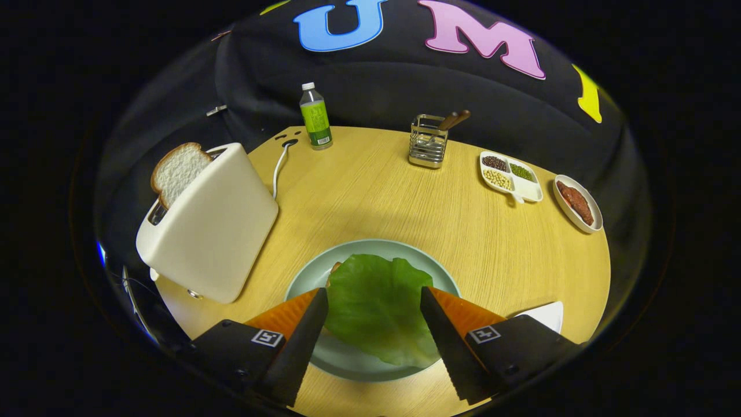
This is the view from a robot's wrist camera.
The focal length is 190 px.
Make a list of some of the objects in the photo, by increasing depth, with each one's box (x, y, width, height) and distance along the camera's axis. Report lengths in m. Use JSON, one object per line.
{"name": "white divided dish", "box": [479, 151, 64, 52], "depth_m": 0.311}
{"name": "metal wire basket", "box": [409, 114, 39, 55], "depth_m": 0.346}
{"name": "green bottle", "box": [299, 82, 34, 68], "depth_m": 0.358}

